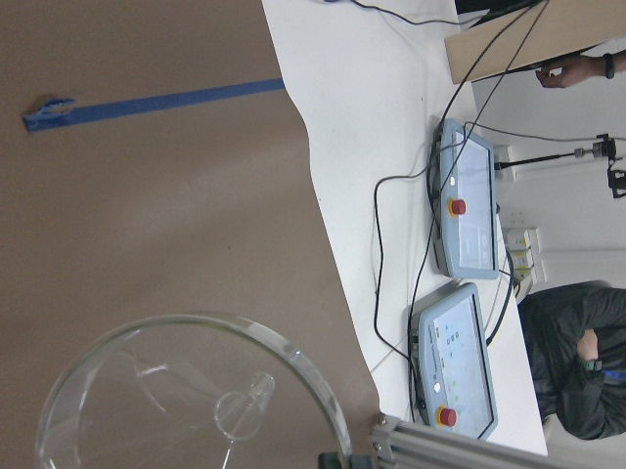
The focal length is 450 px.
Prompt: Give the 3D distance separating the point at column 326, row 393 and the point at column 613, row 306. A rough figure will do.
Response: Approximately 153 cm.

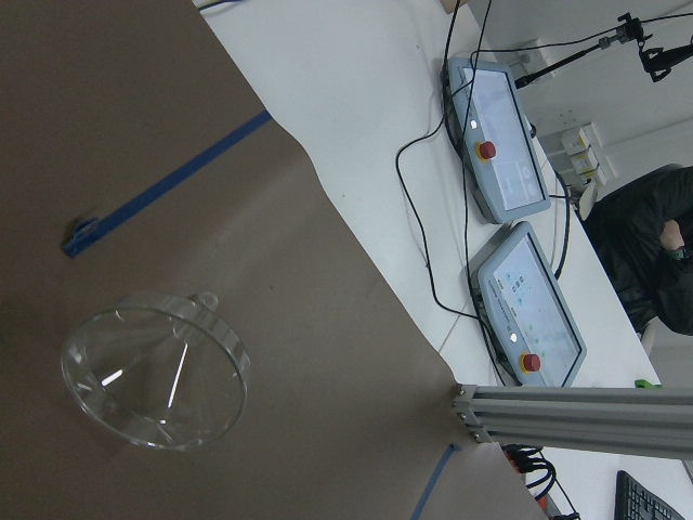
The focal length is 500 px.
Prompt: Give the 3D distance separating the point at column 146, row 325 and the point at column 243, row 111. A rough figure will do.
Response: Approximately 21 cm.

